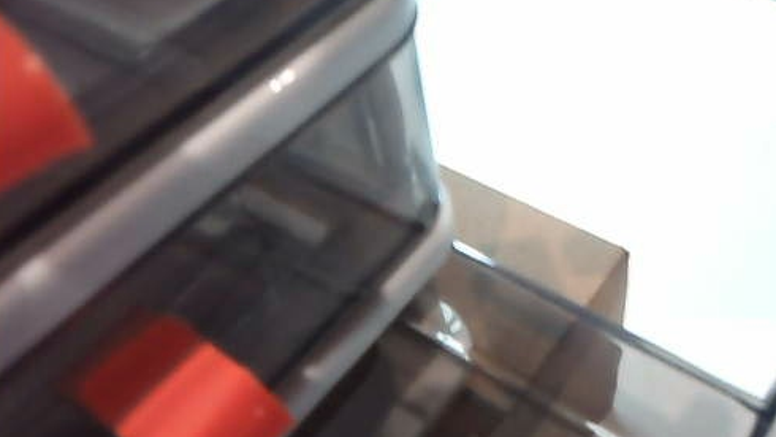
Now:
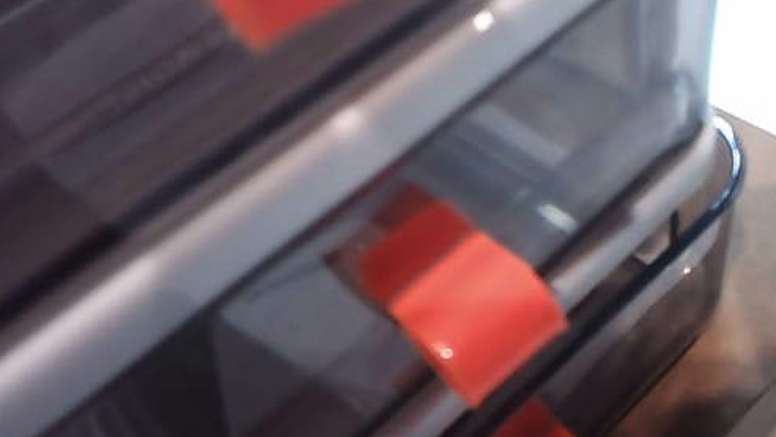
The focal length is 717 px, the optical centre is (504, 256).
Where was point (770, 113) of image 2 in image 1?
[537, 166]
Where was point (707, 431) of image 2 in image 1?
out of view
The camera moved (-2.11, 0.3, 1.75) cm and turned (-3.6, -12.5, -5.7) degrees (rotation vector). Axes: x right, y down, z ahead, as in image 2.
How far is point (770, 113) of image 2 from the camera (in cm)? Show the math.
Same point in image 1: (537, 166)
Lens distortion: small
Corrected for the turn = (537, 166) rotated by (3.6, 12.5, 5.7) degrees = (711, 128)
Parallax in x = 711 - 770 = -59 px
Pixels from centre = 711 - 504 = 207 px
Depth = (focal length * move right - pixels from centre * move ahead) / parallax = (717 * (-2.11) - 207 * 1.75) / (-59) = (-1512.87 - 362.25) / (-59) = -1875.12 / (-59) = 31.8 cm
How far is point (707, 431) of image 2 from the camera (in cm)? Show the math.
Same point in image 1: out of view, so can't triangulate
Estimated depth ≈ 14.9 cm
